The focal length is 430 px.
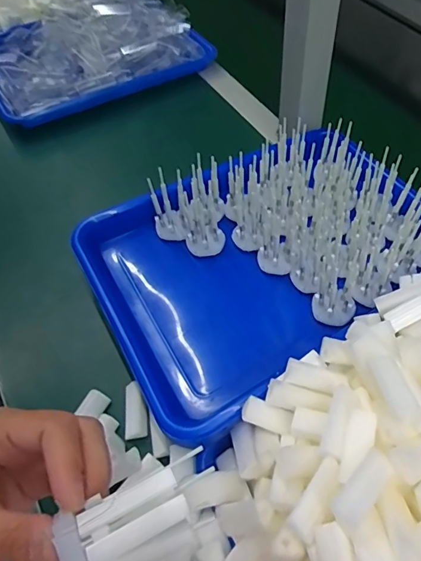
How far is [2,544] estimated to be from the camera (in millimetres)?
214

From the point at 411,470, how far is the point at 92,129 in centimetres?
59.6

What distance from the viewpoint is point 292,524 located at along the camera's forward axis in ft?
0.811

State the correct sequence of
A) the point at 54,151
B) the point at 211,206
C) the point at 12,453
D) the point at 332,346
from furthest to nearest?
the point at 54,151 > the point at 211,206 > the point at 332,346 > the point at 12,453

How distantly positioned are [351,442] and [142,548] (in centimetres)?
13.2

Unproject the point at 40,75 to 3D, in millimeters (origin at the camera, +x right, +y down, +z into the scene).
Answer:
(-240, -297, 650)

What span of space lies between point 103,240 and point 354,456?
0.312m

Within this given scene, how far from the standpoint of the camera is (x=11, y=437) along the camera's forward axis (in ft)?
0.774

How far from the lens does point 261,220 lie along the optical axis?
43.2cm

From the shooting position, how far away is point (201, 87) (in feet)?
2.175

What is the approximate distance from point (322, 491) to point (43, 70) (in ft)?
2.151

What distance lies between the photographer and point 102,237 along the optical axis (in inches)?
17.82

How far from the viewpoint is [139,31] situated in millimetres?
663

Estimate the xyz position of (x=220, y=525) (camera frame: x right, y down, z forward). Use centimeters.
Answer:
(0.9, 16.5, 30.2)

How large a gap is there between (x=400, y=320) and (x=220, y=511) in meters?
0.187

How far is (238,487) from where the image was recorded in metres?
0.309

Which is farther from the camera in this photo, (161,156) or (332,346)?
(161,156)

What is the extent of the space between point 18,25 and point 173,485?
78.9cm

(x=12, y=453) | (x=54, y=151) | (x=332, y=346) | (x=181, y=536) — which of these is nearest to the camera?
(x=181, y=536)

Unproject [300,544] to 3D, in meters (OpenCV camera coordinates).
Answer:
(0.053, 0.151, 0.250)

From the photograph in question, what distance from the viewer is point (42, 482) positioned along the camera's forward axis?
261 mm

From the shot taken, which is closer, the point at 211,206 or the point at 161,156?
the point at 211,206
